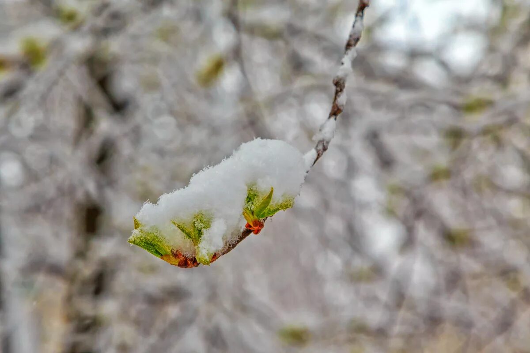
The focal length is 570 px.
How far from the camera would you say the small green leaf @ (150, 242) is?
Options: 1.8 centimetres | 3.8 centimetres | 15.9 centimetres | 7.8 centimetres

15.9 centimetres

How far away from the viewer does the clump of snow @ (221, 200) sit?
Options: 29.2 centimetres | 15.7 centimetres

15.7 centimetres

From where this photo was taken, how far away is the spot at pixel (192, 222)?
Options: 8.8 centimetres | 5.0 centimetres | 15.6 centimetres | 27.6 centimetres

15.6 centimetres

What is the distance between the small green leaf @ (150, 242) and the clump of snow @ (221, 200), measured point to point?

2.3 centimetres

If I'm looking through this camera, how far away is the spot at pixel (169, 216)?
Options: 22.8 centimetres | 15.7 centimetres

15.7 centimetres

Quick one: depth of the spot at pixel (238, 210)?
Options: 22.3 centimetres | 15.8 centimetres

15.8 centimetres

